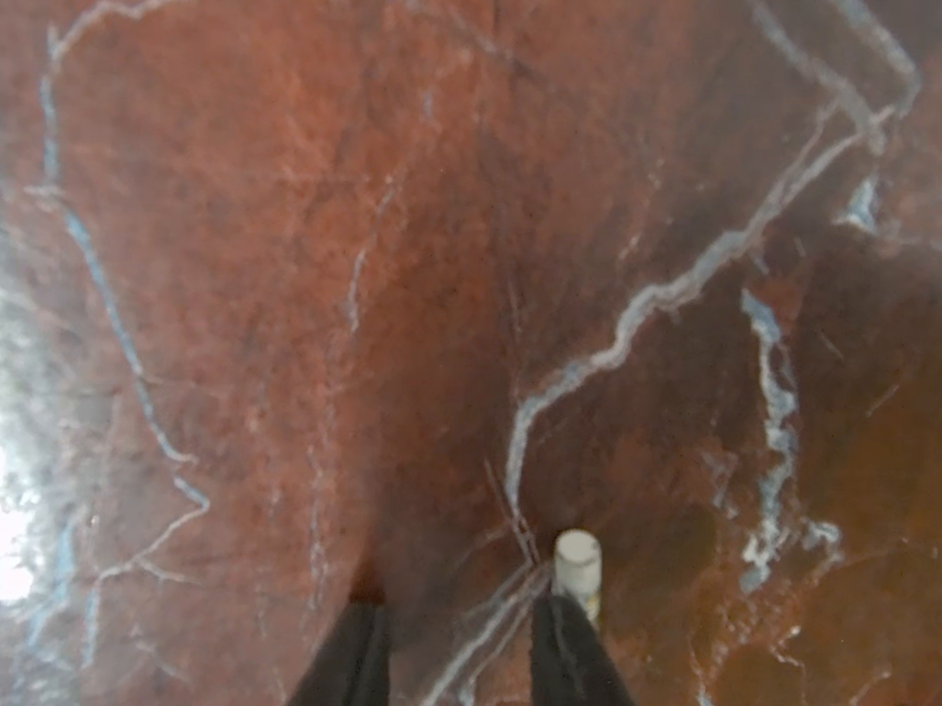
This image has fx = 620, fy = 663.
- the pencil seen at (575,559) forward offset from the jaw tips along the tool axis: 0.7 cm
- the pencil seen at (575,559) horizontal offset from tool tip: 1.8 cm right
